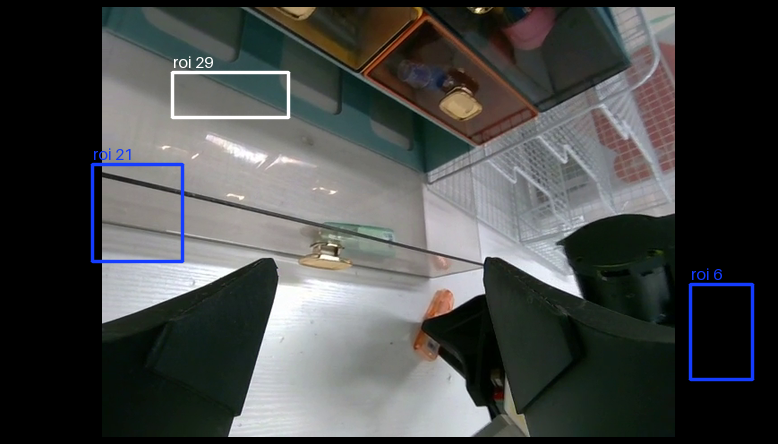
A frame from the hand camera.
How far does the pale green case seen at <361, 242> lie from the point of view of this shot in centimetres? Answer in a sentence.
The range from the camera to the pale green case seen at <361, 242> is 25.9 centimetres.
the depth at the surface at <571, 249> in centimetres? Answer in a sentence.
In camera coordinates, the surface at <571, 249> has a depth of 21.8 centimetres.
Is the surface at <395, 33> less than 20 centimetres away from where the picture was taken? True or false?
false
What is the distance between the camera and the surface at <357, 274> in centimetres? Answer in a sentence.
The surface at <357, 274> lies at roughly 32.7 centimetres from the camera.
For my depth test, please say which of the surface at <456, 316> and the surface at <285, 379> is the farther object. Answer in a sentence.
Of the surface at <456, 316> and the surface at <285, 379>, the more remote from the camera is the surface at <456, 316>.
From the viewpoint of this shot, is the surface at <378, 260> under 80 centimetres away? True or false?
true
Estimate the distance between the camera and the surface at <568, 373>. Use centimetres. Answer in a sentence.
The surface at <568, 373> sits 7.6 centimetres from the camera.
